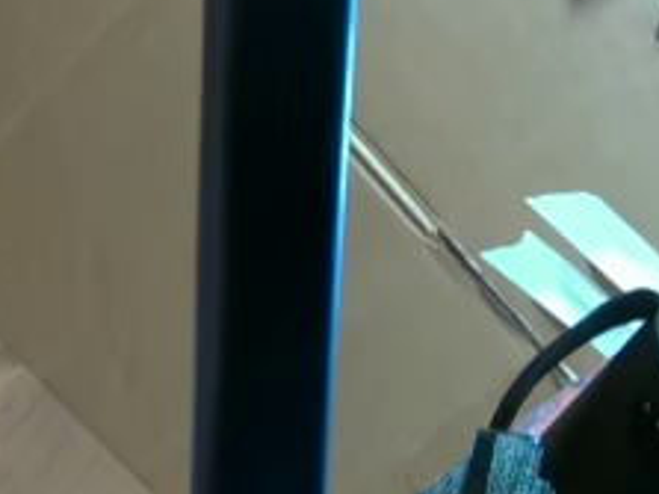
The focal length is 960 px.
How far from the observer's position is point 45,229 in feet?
3.32

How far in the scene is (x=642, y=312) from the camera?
23.7 centimetres

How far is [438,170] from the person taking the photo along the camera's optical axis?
99.3 centimetres

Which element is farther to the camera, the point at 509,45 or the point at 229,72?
the point at 509,45

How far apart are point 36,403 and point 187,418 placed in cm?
16.8

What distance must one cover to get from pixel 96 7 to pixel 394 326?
17.54 inches

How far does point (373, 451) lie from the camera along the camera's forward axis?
105.7 centimetres

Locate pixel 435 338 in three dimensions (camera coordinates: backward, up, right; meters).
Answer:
(-1.028, -0.098, 0.108)

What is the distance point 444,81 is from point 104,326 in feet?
1.43

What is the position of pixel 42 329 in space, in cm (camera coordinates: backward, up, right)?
(-103.8, -9.1, -32.0)

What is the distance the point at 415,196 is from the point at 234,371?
0.94 meters

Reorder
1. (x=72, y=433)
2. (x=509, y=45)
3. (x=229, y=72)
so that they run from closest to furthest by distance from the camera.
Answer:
(x=229, y=72), (x=509, y=45), (x=72, y=433)

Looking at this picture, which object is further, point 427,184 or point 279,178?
point 427,184

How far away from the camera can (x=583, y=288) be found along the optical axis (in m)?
1.01

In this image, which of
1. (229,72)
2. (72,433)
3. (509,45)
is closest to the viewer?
(229,72)

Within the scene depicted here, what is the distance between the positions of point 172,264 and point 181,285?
0.02 meters

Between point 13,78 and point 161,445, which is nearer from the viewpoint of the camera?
point 13,78

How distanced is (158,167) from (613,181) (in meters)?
0.45

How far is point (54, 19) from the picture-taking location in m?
0.97

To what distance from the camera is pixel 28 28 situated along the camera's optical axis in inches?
38.17

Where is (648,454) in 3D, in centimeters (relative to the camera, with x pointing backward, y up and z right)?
(-20.8, -4.4, 6.6)

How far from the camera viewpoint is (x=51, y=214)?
101.0 cm

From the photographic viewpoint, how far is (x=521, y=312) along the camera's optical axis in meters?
1.02
